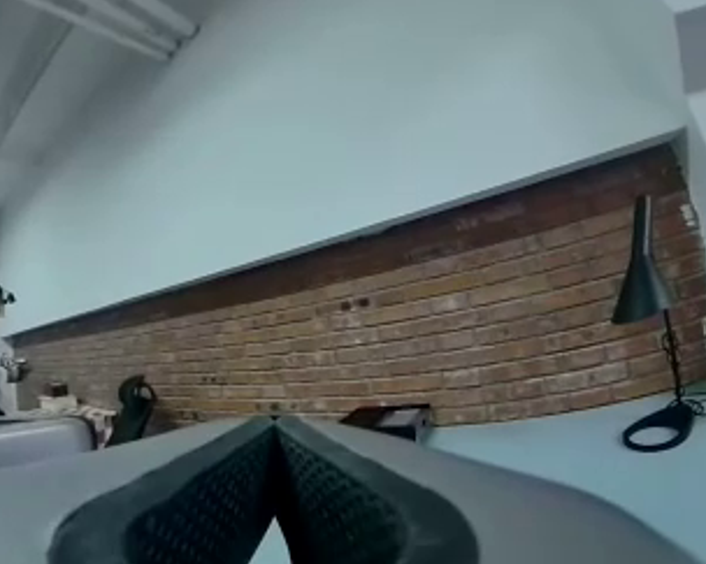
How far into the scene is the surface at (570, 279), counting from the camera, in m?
0.98 m
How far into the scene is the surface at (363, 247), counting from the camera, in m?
1.24 m
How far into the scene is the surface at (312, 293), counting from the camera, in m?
1.32 m
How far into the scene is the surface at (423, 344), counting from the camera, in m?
1.15 m
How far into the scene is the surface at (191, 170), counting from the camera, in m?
1.44 m
